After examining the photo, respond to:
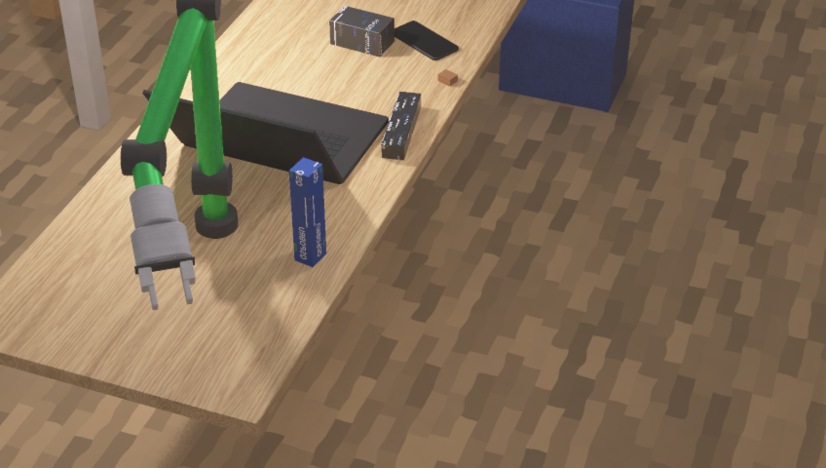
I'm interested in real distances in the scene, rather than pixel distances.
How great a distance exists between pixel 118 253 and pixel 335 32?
0.821 meters

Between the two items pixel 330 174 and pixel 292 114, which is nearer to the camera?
pixel 330 174

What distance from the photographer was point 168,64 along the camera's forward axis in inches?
97.43

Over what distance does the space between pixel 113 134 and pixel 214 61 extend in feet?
5.790

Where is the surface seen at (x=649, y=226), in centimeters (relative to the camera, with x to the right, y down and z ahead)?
(63.2, -2.0, 391.7)

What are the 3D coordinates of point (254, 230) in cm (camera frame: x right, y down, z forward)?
(-29.9, -0.6, 276.1)

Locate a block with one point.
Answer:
(447, 77)

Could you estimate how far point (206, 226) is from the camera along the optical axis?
2.722 metres

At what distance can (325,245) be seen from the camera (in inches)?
105.99

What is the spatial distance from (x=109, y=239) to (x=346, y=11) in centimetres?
84.9

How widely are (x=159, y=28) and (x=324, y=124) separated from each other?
186.3cm

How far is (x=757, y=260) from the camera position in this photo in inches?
149.87

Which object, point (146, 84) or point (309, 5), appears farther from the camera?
point (146, 84)

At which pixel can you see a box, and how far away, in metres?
[361, 31], 3.222 metres

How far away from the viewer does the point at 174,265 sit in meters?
2.390

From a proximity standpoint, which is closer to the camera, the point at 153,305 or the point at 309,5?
the point at 153,305

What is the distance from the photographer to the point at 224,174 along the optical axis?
2.669 meters

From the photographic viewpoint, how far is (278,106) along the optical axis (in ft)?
10.060

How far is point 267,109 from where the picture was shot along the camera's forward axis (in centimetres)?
305.8
